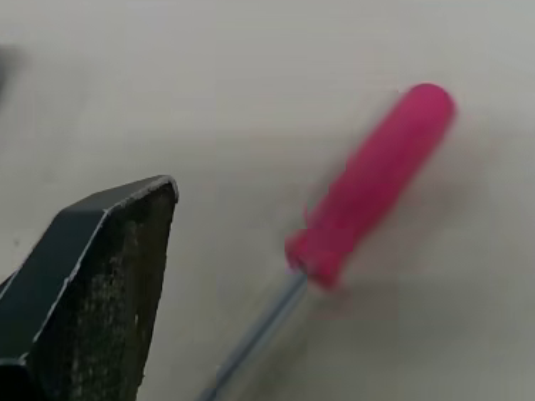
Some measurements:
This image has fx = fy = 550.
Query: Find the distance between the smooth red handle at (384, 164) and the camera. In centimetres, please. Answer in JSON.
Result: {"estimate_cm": 18.5}
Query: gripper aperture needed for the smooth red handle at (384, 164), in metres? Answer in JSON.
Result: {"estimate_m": 0.020}
